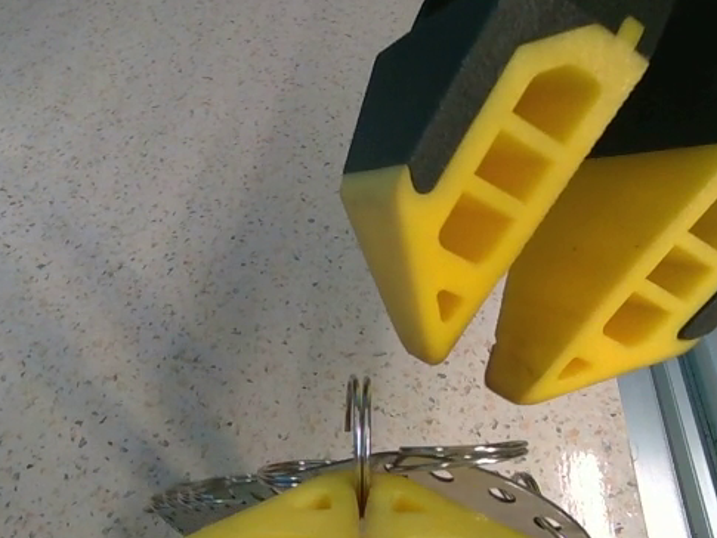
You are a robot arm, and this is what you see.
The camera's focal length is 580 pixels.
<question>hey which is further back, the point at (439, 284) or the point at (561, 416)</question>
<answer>The point at (561, 416).</answer>
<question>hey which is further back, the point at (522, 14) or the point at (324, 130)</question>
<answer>The point at (324, 130).</answer>
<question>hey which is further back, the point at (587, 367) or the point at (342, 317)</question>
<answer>The point at (342, 317).</answer>
